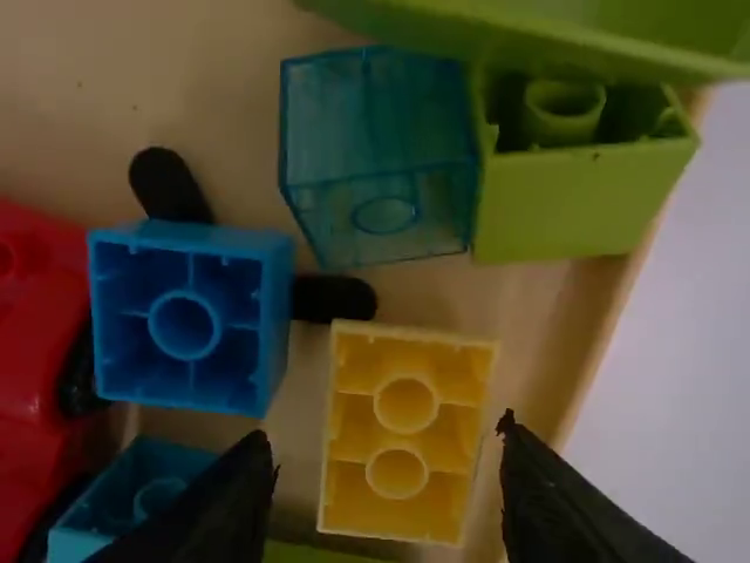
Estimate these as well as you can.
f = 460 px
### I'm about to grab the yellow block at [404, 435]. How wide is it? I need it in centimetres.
3.2 cm

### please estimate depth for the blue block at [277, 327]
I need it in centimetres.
9.0 cm

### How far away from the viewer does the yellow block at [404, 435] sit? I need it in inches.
3.7 in

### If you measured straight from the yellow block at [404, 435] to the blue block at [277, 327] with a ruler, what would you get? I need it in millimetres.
34 mm

